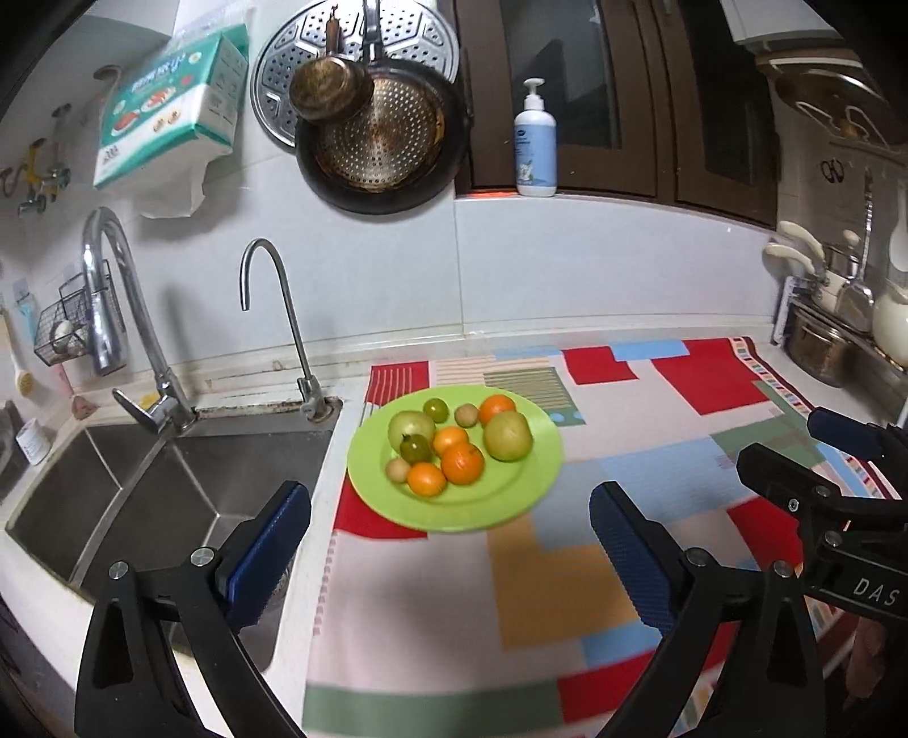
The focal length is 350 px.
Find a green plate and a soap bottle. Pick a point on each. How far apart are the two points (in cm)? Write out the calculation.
Green plate: pixel (505, 490), depth ≈ 30.7 cm
Soap bottle: pixel (534, 126), depth ≈ 37.5 cm
Difference across the image ≈ 45.8 cm
Depth difference = 37.5 - 30.7 = 6.8 cm
Total distance = √(difference across the image² + depth difference²) = √(45.8² + 6.8²) = 46.3 cm
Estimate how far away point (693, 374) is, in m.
0.456
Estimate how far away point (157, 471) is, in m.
0.388
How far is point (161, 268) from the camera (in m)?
0.426
